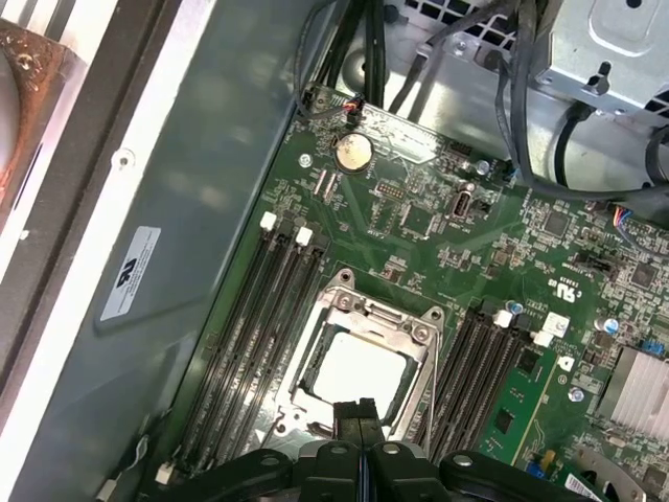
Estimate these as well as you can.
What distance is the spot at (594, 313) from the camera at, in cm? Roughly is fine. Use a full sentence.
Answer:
From where the picture was taken, the spot at (594, 313) is about 24 cm away.
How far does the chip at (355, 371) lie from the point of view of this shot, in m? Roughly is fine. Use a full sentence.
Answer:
The distance from the camera to the chip at (355, 371) is 0.23 m.
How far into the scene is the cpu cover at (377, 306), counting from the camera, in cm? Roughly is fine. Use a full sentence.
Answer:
The cpu cover at (377, 306) lies at roughly 23 cm from the camera.
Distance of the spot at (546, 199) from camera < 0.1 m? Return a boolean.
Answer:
False
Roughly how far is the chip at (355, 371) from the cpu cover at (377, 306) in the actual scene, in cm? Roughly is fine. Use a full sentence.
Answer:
The 3D distance between the chip at (355, 371) and the cpu cover at (377, 306) comes to 4 cm.
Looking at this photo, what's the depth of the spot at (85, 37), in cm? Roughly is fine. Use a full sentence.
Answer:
Relative to the camera, the spot at (85, 37) sits at a depth of 26 cm.
